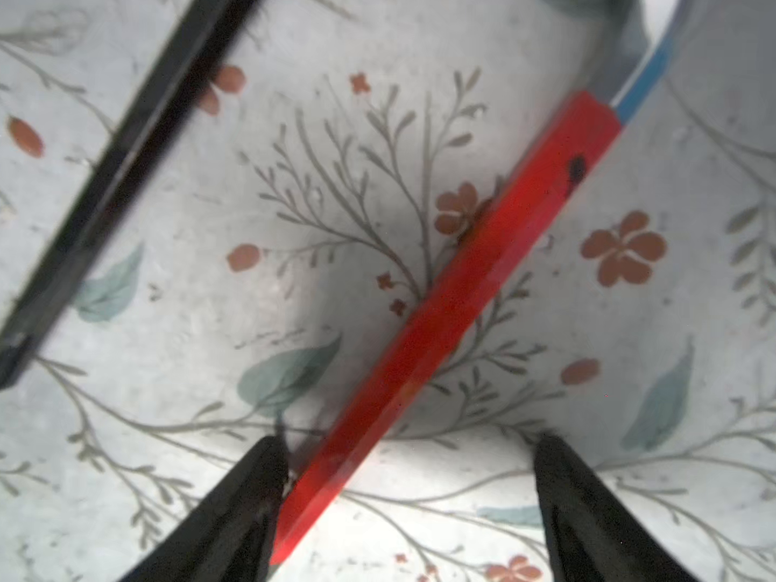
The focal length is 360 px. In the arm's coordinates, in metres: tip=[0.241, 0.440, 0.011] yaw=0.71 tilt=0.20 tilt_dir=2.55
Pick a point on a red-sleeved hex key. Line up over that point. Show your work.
Red-sleeved hex key: at (462, 281)
Going straight down, the gripper lands at: (409, 451)
Error right in the image ≈ 0.011 m
Error up in the image ≈ 0.047 m
Image right, in the arm's axes = (cos(yaw), sin(yaw)) = (cos(0.71), sin(0.71)) = (0.758, 0.652)
Image up, in the arm's axes = (-sin(yaw), cos(yaw)) = (-0.652, 0.758)
Move = error right · image right + error up · image up = 0.011 · (0.758, 0.652) + 0.047 · (-0.652, 0.758) = (-0.022, 0.043) m
Goal = tip + move = (0.241, 0.440) + (-0.022, 0.043) = (0.219, 0.483) m
Distance to move = √((-0.022)² + 0.043²) = 0.048 m
Lined up before the move (within 0.02 m)? 0.048 ≥ 0.02, so no
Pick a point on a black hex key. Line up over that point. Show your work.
Black hex key: at (128, 160)
Going straight down, the gripper lands at: (409, 451)
Error right in the image ≈ -0.058 m
Error up in the image ≈ 0.071 m
Image right, in the arm's axes = (cos(yaw), sin(yaw)) = (cos(0.71), sin(0.71)) = (0.758, 0.652)
Image up, in the arm's axes = (-sin(yaw), cos(yaw)) = (-0.652, 0.758)
Move = error right · image right + error up · image up = -0.058 · (0.758, 0.652) + 0.071 · (-0.652, 0.758) = (-0.090, 0.016) m
Goal = tip + move = (0.241, 0.440) + (-0.090, 0.016) = (0.151, 0.456) m
Distance to move = √((-0.090)² + 0.016²) = 0.091 m
Lined up before the move (within 0.02 m)? 0.091 ≥ 0.02, so no
